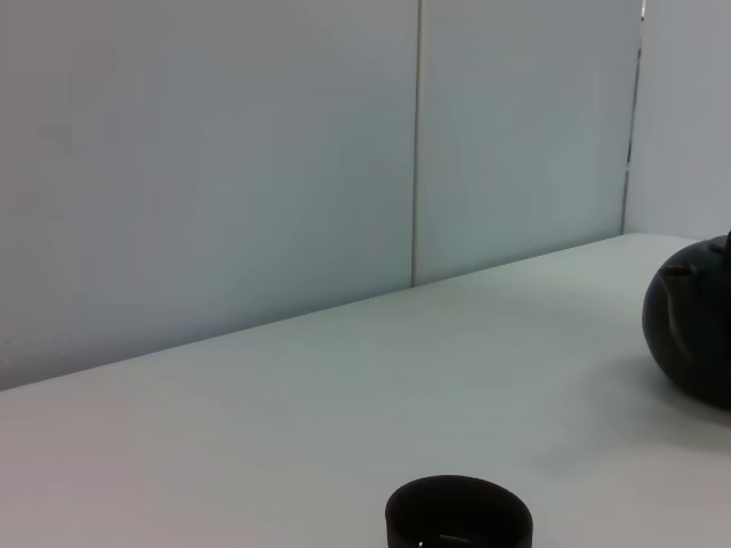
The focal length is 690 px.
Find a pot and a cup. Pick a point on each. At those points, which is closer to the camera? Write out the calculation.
Pot: pixel (696, 331), depth ≈ 36.1 cm
Cup: pixel (457, 517), depth ≈ 27.3 cm
Comparison: 27.3 < 36.1
Closer: cup
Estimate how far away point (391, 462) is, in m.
0.340
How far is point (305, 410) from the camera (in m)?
0.399
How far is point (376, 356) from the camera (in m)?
0.480
